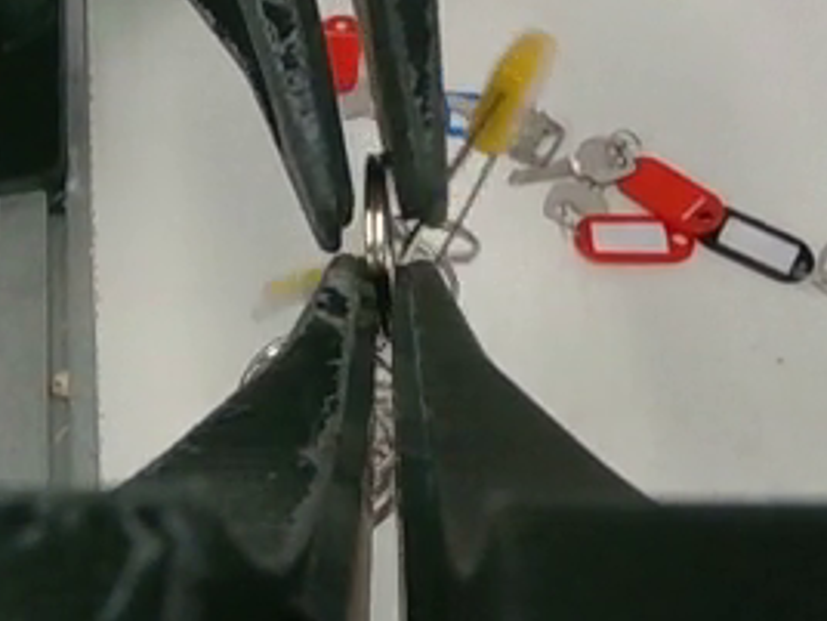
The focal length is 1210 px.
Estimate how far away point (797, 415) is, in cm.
43.4
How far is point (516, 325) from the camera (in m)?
0.459
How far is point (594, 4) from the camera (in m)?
0.566
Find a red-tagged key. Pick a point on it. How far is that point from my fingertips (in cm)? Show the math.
Where the fingertips would meet: at (387, 284), depth ≈ 14.9 cm
Red-tagged key: at (664, 193), depth ≈ 49.0 cm
Ahead = object depth − fingertip depth = 49.0 − 14.9 = 34.1 cm
Right of the fingertips ≈ 11.0 cm
Down from the fingertips ≈ 0.3 cm
Distance = √(ahead² + right² + down²) = √(34.1² + 11.0² + 0.3²) = 35.8 cm
